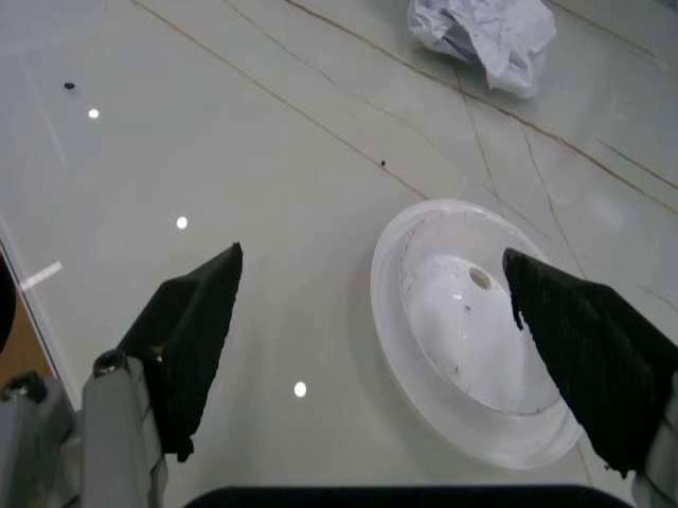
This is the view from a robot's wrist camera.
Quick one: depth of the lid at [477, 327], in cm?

15.4cm.

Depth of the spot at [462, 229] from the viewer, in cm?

17.1cm.

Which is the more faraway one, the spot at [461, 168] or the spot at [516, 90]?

The spot at [516, 90].

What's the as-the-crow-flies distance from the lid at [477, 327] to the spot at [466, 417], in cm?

3.9cm.

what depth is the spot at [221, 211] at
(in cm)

16.0cm.

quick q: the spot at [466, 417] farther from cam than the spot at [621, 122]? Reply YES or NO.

NO.

